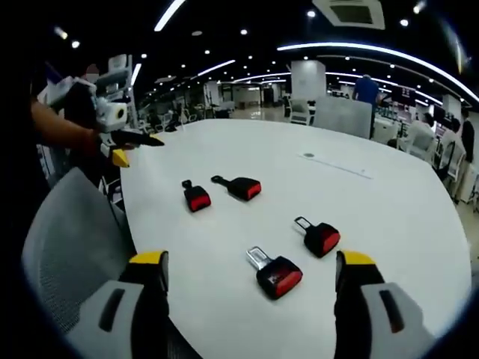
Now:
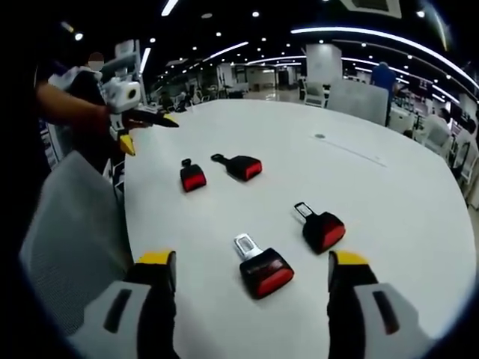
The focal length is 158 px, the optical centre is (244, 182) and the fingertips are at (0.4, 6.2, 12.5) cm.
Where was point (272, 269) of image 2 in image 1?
[284, 273]
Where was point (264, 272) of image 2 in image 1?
[278, 276]
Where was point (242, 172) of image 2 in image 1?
[244, 192]
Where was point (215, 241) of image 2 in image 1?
[228, 254]
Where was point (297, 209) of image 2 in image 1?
[297, 223]
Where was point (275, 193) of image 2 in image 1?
[275, 210]
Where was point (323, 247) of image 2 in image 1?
[323, 251]
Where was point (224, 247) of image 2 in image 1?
[237, 259]
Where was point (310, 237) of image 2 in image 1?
[311, 245]
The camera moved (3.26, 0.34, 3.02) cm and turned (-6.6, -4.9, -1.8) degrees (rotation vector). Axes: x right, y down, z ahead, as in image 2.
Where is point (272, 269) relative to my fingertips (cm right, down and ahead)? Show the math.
Same point in image 1: (284, 273)
Lens distortion: too large to triangulate
Estimated depth: about 14.5 cm
Right of the camera: about 2.8 cm
Down from the camera: about 9.1 cm
From the fingertips = (right, down, depth) - fingertips = (2.8, 9.1, 14.5) - (0.4, 6.2, 12.5) = (2.4, 2.9, 2.0) cm
Would closing now pinch that exact spot? no
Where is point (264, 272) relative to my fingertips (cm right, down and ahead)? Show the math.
Same point in image 1: (278, 276)
Lens distortion: too large to triangulate
Estimated depth: about 14.4 cm
Right of the camera: about 2.0 cm
Down from the camera: about 9.3 cm
From the fingertips = (right, down, depth) - fingertips = (2.0, 9.3, 14.4) - (0.4, 6.2, 12.5) = (1.6, 3.1, 1.9) cm
Would closing now pinch that exact spot? no
